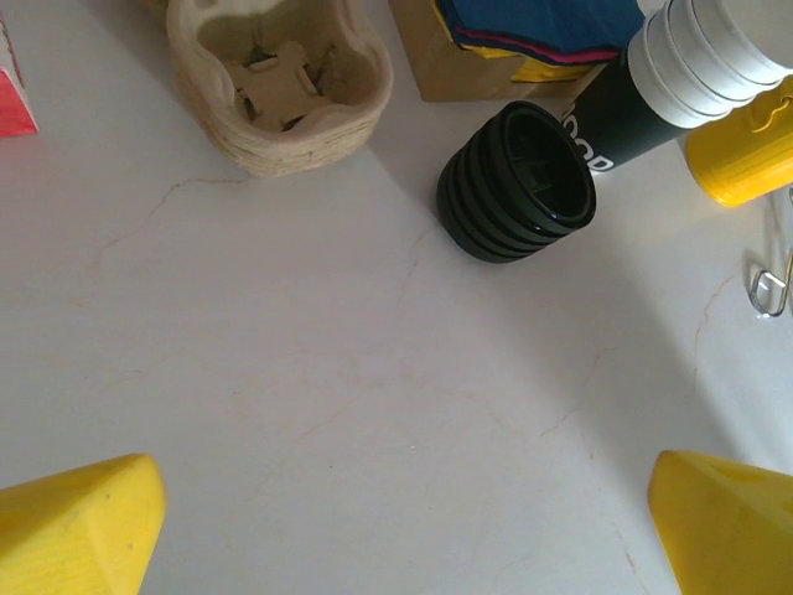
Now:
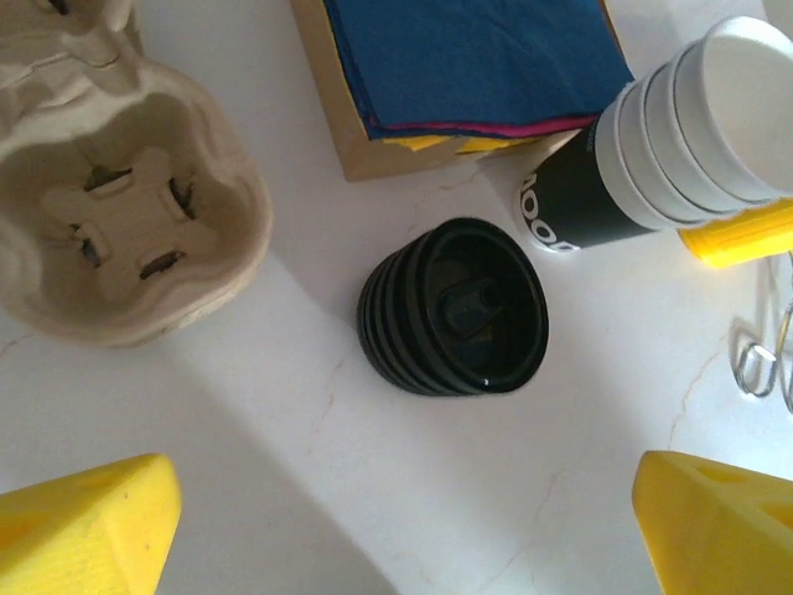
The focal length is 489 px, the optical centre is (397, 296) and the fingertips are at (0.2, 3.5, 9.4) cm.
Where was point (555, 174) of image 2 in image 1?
[592, 98]
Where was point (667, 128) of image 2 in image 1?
[686, 23]
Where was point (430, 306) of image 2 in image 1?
[511, 159]
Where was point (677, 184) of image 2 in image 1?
[697, 73]
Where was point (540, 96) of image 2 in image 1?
[580, 26]
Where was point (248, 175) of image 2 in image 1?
[376, 46]
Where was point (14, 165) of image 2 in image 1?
[208, 32]
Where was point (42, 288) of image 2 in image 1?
[234, 105]
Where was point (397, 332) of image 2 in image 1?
[484, 186]
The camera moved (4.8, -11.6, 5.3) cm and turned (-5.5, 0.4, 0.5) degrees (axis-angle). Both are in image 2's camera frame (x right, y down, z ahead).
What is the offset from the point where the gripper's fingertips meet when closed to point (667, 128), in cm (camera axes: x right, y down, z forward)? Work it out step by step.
Same point in image 1: (686, 23)
Lens distortion: small
Without the rotation = (686, 23) rotated by (5.5, -0.4, -0.5) degrees = (696, -44)
Shift in y = -44 - 128 = -172 px
Pixels from centre = -44 - 296 = -340 px
Depth = (focal length · move down - pixels from centre · move ahead) / shift = (489 · (-11.6) - (-340) · 5.3) / (-172) = (-5672.4 - (-1802)) / (-172) = -3870.4 / (-172) = 22.5 cm
Right of the camera ≈ 12.6 cm
Down from the camera ≈ -7.8 cm
From the fingertips = (right, down, depth) - fingertips = (12.6, -7.8, 22.5) - (0.2, 3.5, 9.4) = (12.4, -11.3, 13.1) cm
Between the fingers? no
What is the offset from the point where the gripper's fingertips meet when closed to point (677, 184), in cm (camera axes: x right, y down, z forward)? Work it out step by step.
Same point in image 1: (697, 73)
Lens distortion: small
Without the rotation = (697, 73) rotated by (5.5, -0.4, -0.5) degrees = (705, 12)
Shift in y = 12 - 184 = -172 px
Pixels from centre = 12 - 296 = -284 px
Depth = (focal length · move down - pixels from centre · move ahead) / shift = (489 · (-11.6) - (-284) · 5.3) / (-172) = (-5672.4 - (-1505.2)) / (-172) = -4167.2 / (-172) = 24.2 cm
Right of the camera ≈ 14.0 cm
Down from the camera ≈ -5.6 cm
From the fingertips = (right, down, depth) - fingertips = (14.0, -5.6, 24.2) - (0.2, 3.5, 9.4) = (13.8, -9.1, 14.8) cm
Between the fingers? no
